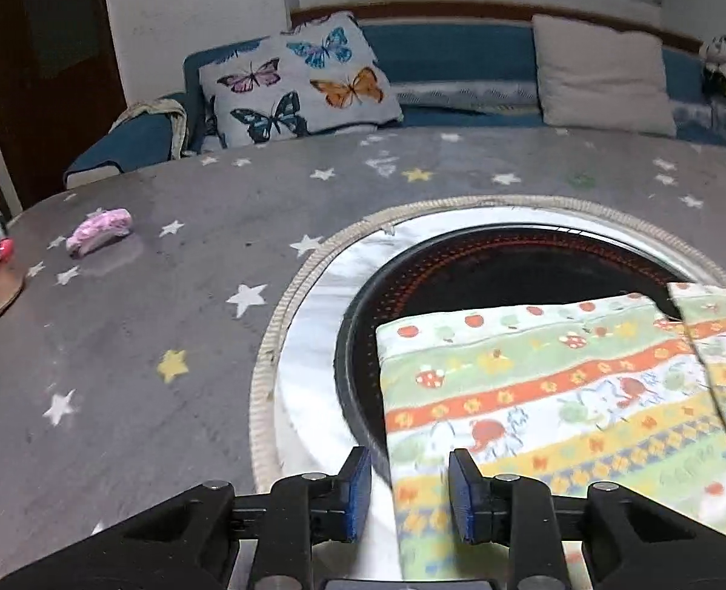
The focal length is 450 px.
distance from camera to the round black hotplate at pixel (503, 269) ... 267 mm
the spot at pixel (645, 169) vs the spot at pixel (365, 19) nearer ... The spot at pixel (645, 169)
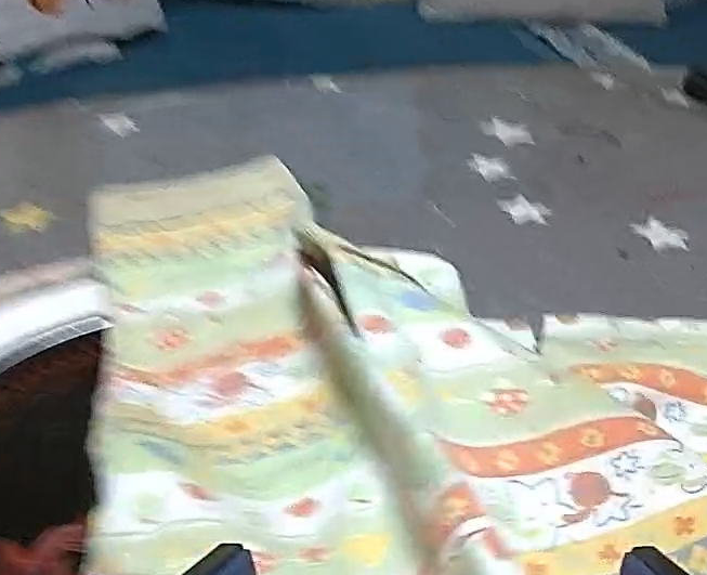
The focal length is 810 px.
distance from camera to the spot at pixel (646, 239) ... 390 mm
the spot at pixel (220, 298) vs the spot at pixel (613, 425) nearer ... The spot at pixel (613, 425)
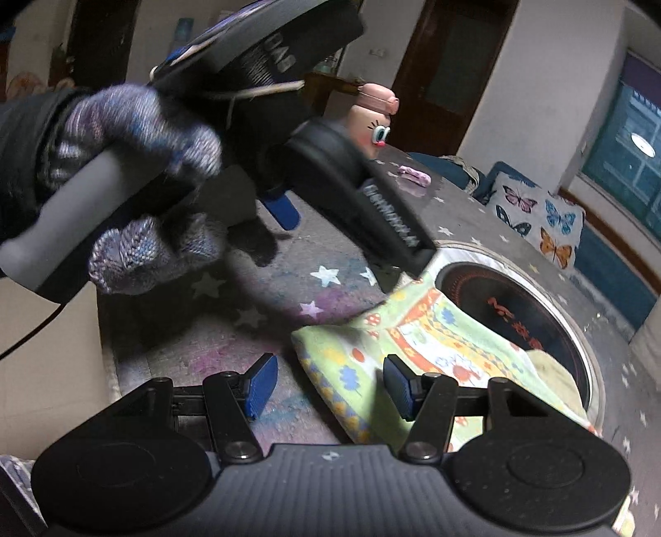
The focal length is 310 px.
distance from camera to the fabric at pixel (434, 343) ... 208 mm
the spot at pixel (248, 338) vs the spot at pixel (411, 102) nearer ... The spot at pixel (248, 338)
